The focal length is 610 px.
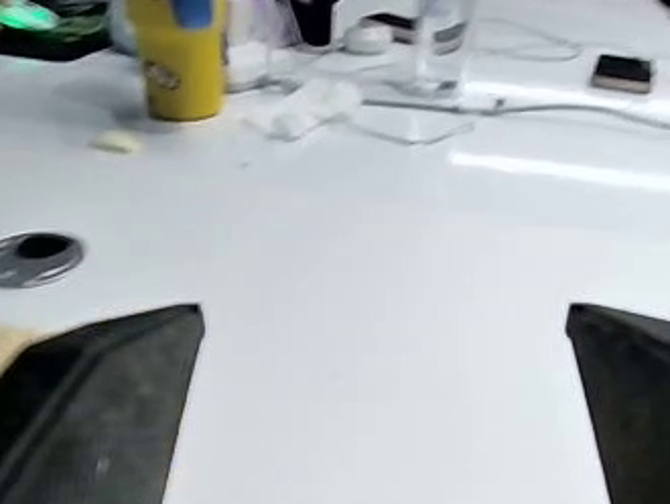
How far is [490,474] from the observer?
25.8cm

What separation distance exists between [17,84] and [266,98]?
256 millimetres

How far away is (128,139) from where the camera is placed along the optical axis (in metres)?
0.560

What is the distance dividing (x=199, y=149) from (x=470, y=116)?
11.34 inches

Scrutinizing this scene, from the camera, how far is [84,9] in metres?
0.932

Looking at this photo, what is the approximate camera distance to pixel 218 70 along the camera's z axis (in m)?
0.605

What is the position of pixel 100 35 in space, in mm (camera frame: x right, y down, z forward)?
(-297, -272, 827)

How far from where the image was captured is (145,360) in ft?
0.264

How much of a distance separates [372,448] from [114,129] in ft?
1.397

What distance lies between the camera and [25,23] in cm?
81.8

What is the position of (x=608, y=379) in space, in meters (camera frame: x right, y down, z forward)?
(0.038, 0.018, 0.083)

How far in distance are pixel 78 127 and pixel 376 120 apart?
27.9 centimetres

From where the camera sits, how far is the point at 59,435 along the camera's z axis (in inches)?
2.43

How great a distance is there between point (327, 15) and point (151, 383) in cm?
81.5

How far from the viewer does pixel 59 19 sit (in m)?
0.882

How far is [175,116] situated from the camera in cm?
59.6

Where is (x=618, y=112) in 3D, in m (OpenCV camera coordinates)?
(0.319, -0.155, 0.696)
